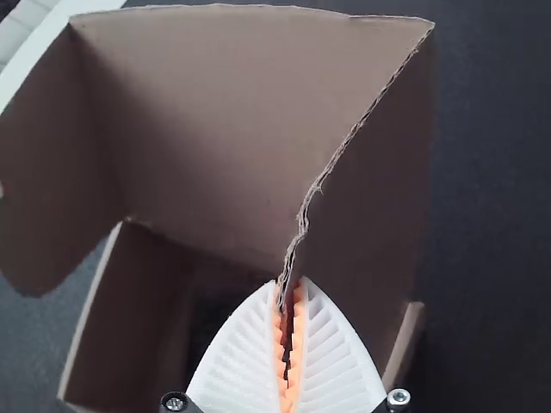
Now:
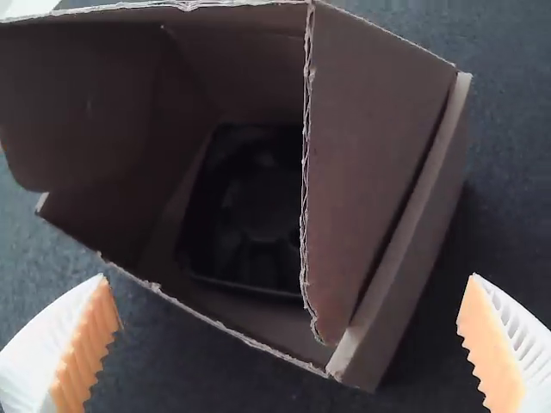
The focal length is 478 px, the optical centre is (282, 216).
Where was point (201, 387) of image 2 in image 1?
out of view
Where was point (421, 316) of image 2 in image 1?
out of view
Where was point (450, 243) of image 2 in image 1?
out of view
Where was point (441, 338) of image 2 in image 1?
out of view
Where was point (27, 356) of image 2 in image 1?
on the gripper
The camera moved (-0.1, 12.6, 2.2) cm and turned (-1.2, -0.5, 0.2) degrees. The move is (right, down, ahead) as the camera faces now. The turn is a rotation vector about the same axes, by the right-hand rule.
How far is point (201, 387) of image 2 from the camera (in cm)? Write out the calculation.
Same point in image 1: out of view, so can't triangulate
Estimated depth ≈ 24.0 cm
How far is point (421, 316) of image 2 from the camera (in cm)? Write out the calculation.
Same point in image 1: out of view, so can't triangulate
Estimated depth ≈ 22.2 cm
